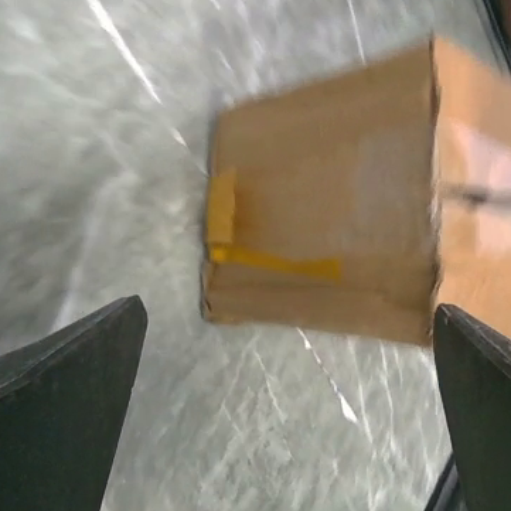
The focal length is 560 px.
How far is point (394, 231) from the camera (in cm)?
20.0
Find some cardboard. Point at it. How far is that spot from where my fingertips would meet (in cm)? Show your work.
Where the fingertips would meet: at (286, 314), depth ≈ 14.9 cm
Cardboard: at (333, 231), depth ≈ 22.1 cm
Forward = object depth - fingertip depth = 22.1 - 14.9 = 7.2 cm
Right of the fingertips ≈ 1.6 cm
Down from the fingertips ≈ -2.4 cm
Straight-line distance = √(forward² + right² + down²) = √(7.2² + 1.6² + (-2.4)²) = 7.8 cm
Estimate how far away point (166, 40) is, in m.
0.282
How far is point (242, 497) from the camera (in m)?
0.289
